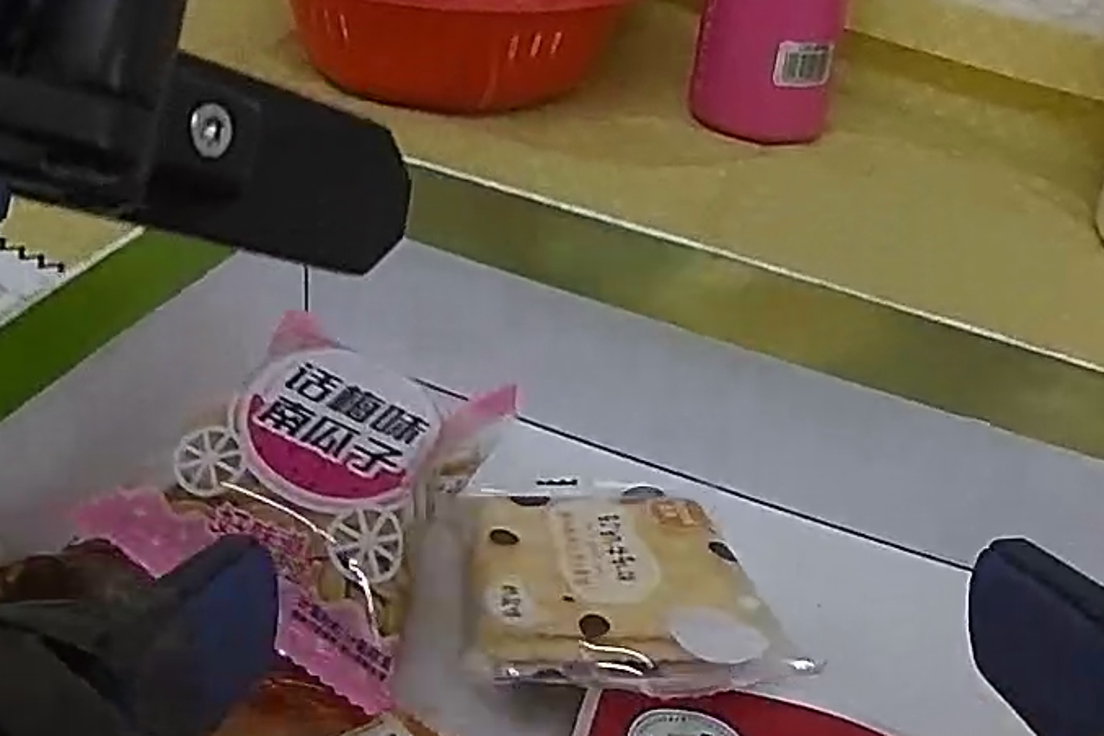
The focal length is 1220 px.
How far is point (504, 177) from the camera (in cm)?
45.5
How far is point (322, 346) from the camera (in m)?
0.260
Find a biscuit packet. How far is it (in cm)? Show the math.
Location: (620, 589)
Opposite edges: (468, 594), (755, 588)
Apparent size = sqrt((755 - 468)**2 + (594 - 588)**2) = 287 px
True size ~ 5.9 cm
Depth = focal length * true size / apparent size = 1220 * 5.9 / 287 = 25.1 cm
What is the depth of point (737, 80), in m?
0.518
